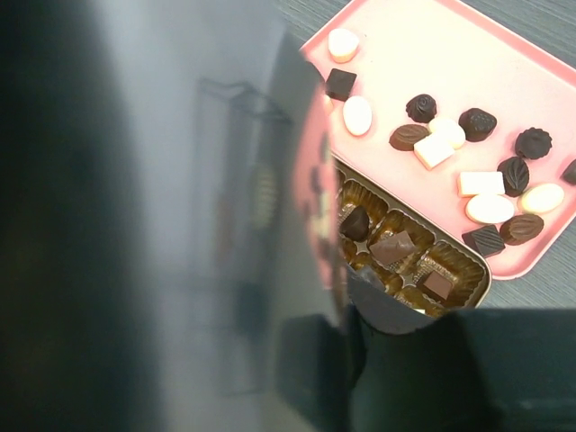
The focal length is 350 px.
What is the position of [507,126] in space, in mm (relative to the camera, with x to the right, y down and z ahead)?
(212, -87, 340)

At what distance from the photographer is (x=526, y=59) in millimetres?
355

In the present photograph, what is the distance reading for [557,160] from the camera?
1.070ft

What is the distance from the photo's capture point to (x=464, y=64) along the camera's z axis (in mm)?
362

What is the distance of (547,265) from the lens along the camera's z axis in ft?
0.996

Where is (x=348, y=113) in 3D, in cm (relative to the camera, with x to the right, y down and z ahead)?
(5.8, -10.0, 34.7)

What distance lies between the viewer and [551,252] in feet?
1.005

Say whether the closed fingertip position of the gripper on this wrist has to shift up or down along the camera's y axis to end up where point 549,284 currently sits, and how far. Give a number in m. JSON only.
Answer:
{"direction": "down", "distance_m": 0.041}

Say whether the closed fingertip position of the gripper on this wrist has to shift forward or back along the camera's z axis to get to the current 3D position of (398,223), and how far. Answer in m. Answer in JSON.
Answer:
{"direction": "forward", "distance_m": 0.152}

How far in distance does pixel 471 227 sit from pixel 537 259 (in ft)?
0.190

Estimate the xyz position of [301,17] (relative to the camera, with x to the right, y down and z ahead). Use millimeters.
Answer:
(13, -229, 404)

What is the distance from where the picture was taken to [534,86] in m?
0.348

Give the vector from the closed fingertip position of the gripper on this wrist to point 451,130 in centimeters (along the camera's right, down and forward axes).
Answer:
(15.9, -10.0, 18.9)

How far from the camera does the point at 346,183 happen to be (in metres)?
0.305

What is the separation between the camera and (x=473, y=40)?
1.207ft

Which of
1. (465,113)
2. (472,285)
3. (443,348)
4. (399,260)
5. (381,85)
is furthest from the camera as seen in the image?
(381,85)

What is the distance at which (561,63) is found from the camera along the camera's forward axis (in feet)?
1.122

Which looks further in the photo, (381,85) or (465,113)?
(381,85)

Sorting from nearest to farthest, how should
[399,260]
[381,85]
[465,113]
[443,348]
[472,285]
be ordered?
[443,348]
[472,285]
[399,260]
[465,113]
[381,85]

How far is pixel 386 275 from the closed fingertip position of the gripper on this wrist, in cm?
17.7

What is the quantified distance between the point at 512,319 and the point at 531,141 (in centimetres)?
34.9

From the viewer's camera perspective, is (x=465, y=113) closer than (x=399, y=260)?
No

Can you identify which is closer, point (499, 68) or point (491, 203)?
point (491, 203)

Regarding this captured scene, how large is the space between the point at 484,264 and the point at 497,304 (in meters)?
0.069

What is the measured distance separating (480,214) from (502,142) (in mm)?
85

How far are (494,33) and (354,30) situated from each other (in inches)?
5.73
